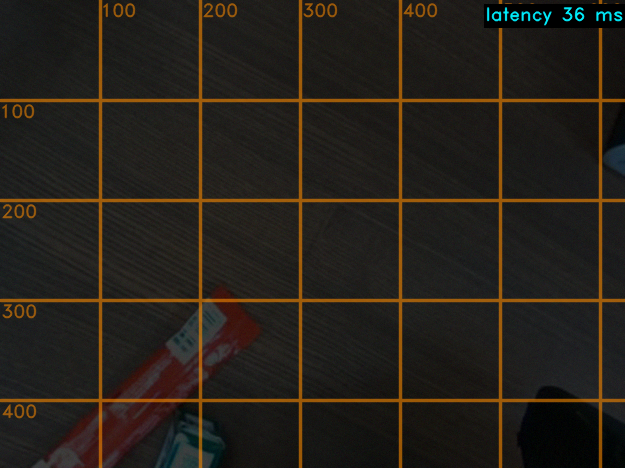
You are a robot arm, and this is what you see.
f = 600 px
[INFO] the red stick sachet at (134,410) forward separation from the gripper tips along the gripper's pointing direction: 15.7 cm.
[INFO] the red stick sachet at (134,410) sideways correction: Left 4.9 cm.
